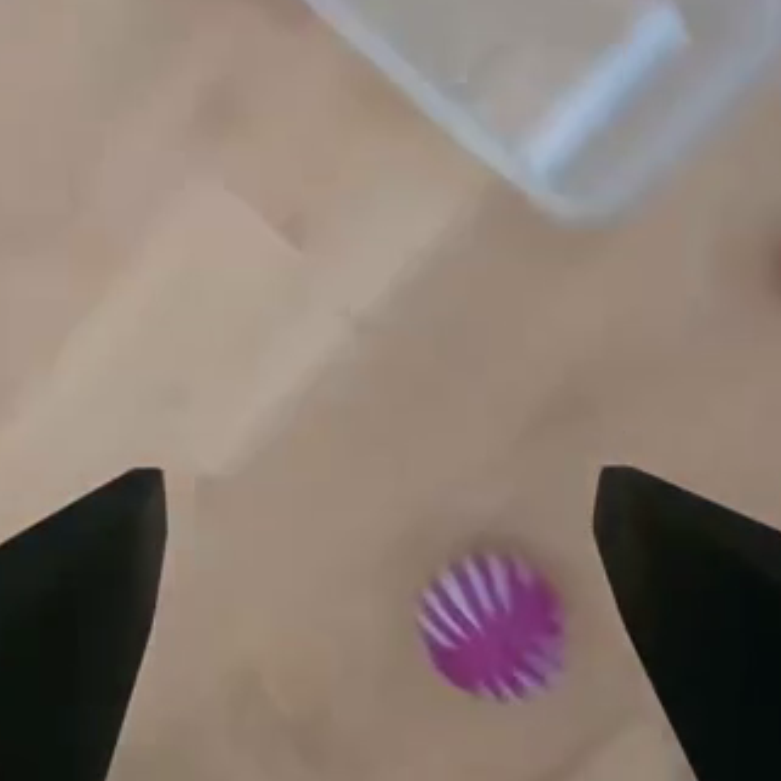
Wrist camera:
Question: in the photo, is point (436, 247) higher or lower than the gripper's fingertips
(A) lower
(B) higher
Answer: B

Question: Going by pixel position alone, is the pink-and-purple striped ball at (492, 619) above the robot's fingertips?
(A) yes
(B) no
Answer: B

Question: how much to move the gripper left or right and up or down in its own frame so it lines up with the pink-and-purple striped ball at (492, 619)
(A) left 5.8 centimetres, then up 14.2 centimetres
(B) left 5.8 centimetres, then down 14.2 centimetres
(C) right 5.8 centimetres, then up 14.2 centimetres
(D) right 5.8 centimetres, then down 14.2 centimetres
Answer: D

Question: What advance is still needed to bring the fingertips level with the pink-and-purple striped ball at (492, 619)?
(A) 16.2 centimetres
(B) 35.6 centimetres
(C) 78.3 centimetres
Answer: A

